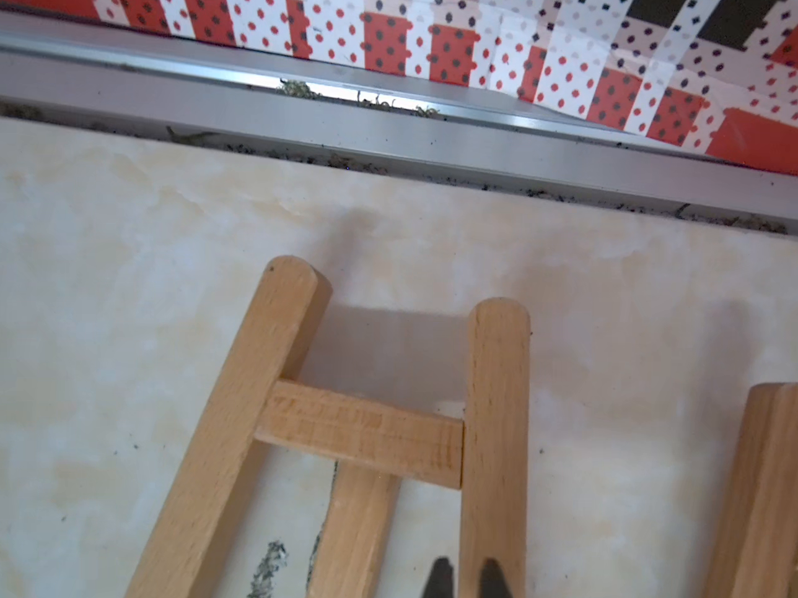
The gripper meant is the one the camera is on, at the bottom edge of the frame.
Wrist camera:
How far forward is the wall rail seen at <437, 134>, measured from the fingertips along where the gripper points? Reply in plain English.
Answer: It's 6.0 inches.
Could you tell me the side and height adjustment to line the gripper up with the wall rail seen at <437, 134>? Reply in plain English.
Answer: Move 0.4 inches to the left and 3.4 inches up to align with the wall rail seen at <437, 134>.
